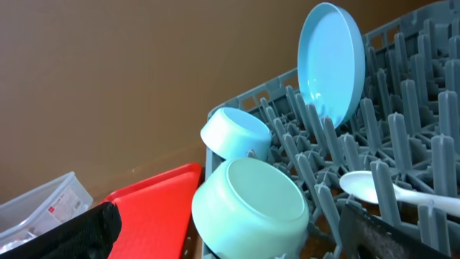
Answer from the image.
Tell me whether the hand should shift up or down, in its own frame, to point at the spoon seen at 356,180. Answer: Down
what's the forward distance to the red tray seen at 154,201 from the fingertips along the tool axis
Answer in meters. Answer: 0.303 meters
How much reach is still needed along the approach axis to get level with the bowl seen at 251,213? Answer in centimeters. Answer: 7.2 centimeters
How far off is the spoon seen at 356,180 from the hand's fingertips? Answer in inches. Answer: 8.3 inches
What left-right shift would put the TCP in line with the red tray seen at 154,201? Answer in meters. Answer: Left by 0.155 meters
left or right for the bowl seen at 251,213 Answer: Right
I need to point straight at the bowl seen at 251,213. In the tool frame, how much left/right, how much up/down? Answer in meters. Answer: Right by 0.019 meters; down by 0.069 meters
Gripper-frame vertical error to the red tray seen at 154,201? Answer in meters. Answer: Down by 0.266 meters
